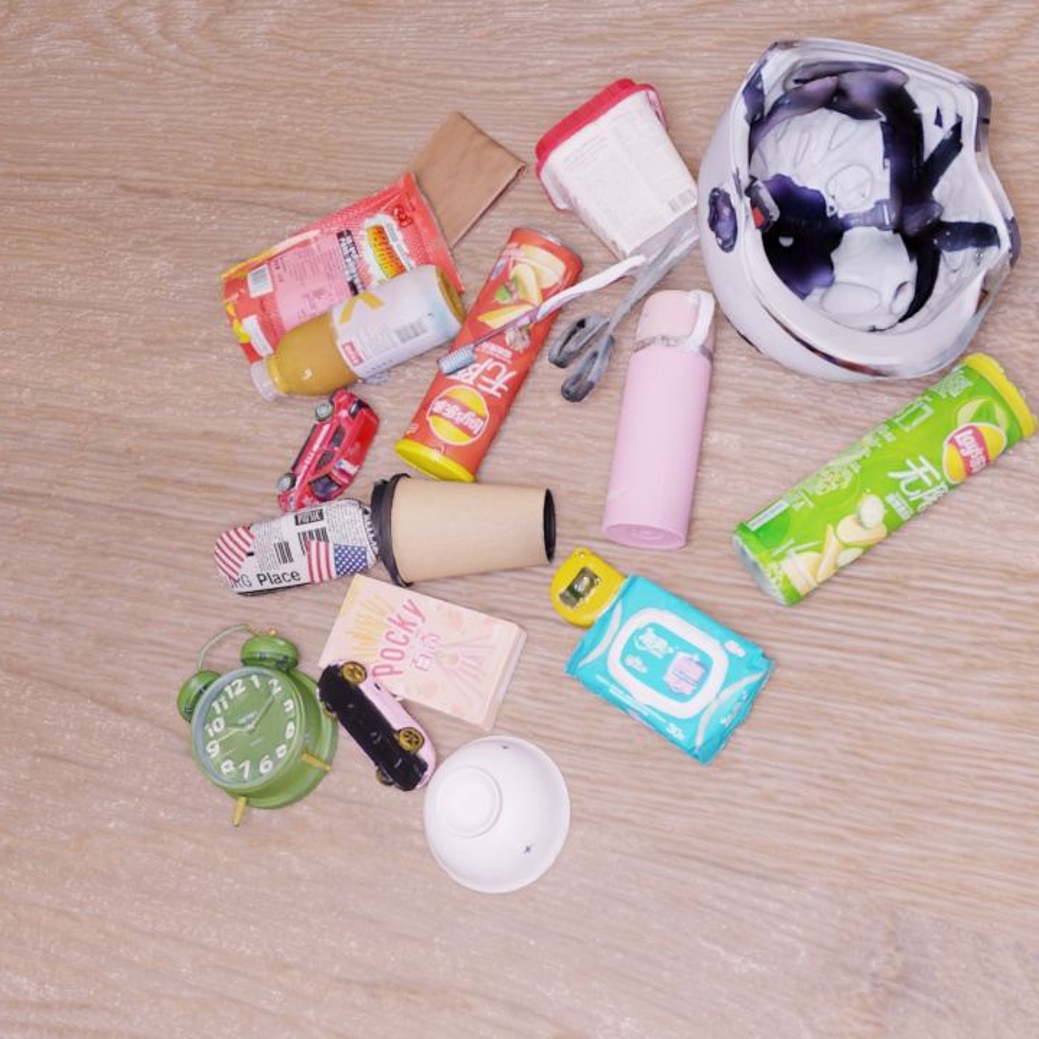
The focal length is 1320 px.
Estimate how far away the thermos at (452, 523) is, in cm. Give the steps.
Opposite edges: (376, 536), (555, 508)
Actual size across the line of sight ≈ 14.5 cm
Size in pixels = √((555 − 376)² + (536 − 508)²) = 181 px
Distance = focal length × actual size / size in pixels = 1320 × 14.5 / 181 = 105.7 cm
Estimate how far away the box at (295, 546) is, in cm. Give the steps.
Opposite edges: (217, 567), (374, 529)
Actual size across the line of sight ≈ 13.6 cm
Size in pixels = √((374 − 217)² + (567 − 529)²) = 162 px
Distance = focal length × actual size / size in pixels = 1320 × 13.6 / 162 = 110.8 cm
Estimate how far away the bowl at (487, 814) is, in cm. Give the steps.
Opposite edges: (496, 735), (496, 894)
Actual size across the line of sight ≈ 11.8 cm
Size in pixels = 894 − 735 = 159 px
Distance = focal length × actual size / size in pixels = 1320 × 11.8 / 159 = 98.0 cm
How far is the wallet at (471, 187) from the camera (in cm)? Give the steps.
Opposite edges: (520, 159), (446, 243)
Actual size across the line of sight ≈ 10.3 cm
Size in pixels = √((520 − 446)² + (243 − 159)²) = 112 px
Distance = focal length × actual size / size in pixels = 1320 × 10.3 / 112 = 121.4 cm
